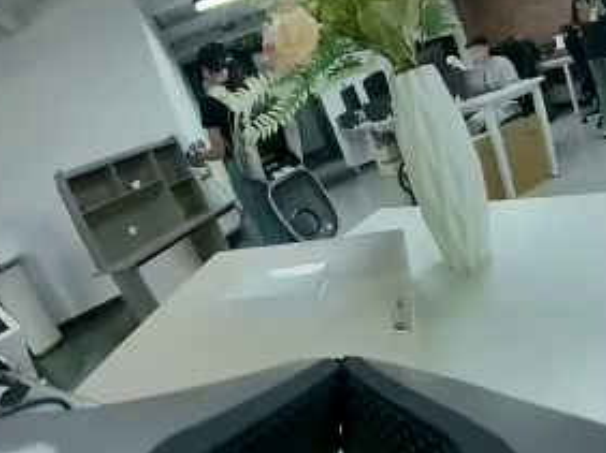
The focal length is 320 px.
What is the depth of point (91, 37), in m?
1.975
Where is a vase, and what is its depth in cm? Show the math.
Pixel: (441, 172)
Endpoints: (410, 180), (477, 158)
Span in the image = sqrt((477 - 410)**2 + (180 - 158)**2) = 71 px
True span ~ 6.8 cm
Distance from the camera = focal length * true span / span in the image = 320 * 6.8 / 71 = 30.6 cm
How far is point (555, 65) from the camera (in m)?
3.447
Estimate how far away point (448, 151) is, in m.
0.287
